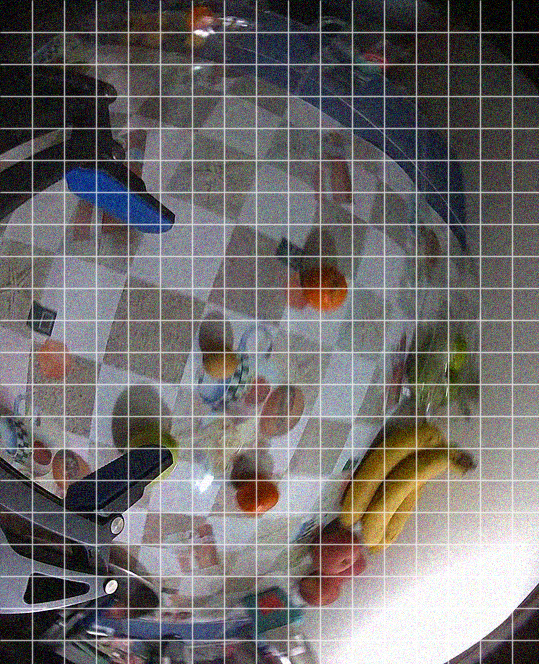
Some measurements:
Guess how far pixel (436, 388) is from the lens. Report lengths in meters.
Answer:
0.229 m
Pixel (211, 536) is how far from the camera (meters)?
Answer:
0.213 m
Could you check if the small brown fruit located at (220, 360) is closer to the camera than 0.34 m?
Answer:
yes
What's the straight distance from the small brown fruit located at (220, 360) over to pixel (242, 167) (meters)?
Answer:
0.156 m
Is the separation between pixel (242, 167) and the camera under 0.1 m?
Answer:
no
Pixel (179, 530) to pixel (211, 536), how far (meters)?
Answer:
0.037 m
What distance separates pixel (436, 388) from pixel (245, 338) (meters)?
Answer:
0.229 m
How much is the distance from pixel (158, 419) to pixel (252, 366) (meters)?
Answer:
0.086 m
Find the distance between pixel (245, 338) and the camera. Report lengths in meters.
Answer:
0.198 m
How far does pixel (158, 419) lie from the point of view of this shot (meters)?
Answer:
0.183 m
